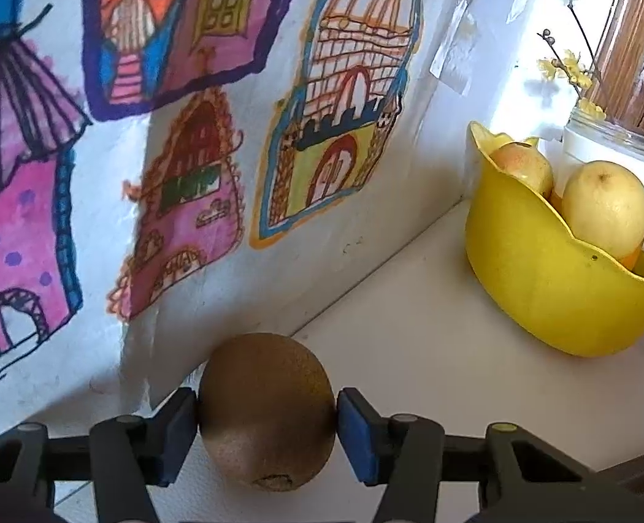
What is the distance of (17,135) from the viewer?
0.195 feet

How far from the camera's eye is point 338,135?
0.153m

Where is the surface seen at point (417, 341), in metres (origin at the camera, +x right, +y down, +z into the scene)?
(0.057, 0.046, 0.262)

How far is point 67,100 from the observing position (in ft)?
0.210

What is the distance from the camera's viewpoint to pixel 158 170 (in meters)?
0.090

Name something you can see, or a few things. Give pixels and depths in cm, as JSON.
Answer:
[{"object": "yellow bowl", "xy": [549, 287], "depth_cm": 25.8}, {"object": "white jar", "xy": [618, 159], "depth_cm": 22.9}, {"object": "brown kiwi", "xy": [266, 411], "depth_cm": 12.8}]

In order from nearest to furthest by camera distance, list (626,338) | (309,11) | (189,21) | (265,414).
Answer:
(189,21) < (309,11) < (265,414) < (626,338)

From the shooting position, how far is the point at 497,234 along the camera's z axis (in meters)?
0.283

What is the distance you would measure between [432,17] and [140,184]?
0.477 ft

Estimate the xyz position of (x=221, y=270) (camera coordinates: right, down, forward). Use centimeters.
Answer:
(-3.0, 0.2, 13.3)

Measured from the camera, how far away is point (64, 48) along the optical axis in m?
0.058

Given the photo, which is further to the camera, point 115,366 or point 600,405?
point 600,405

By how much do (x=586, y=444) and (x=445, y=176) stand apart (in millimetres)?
214

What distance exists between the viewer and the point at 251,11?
0.089 metres

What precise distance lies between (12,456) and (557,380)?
304 millimetres

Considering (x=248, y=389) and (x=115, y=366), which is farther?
(x=248, y=389)

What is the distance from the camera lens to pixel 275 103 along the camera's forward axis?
4.56 inches

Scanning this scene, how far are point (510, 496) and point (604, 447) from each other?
24.0 cm
